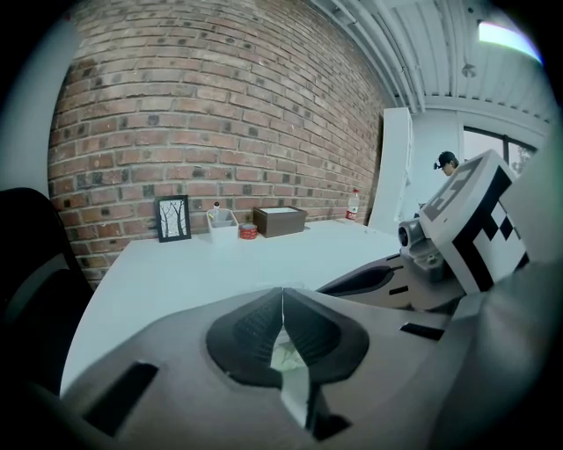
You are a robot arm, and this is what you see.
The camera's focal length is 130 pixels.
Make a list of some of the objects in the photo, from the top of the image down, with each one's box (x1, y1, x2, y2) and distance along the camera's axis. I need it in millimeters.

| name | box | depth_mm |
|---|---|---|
| white cabinet | [369, 108, 418, 234] | 1071 |
| plastic bottle | [346, 189, 360, 221] | 750 |
| black picture frame | [155, 195, 191, 243] | 368 |
| brown box | [253, 207, 307, 237] | 483 |
| white plastic bin | [206, 208, 239, 245] | 391 |
| red tape roll | [239, 224, 258, 240] | 460 |

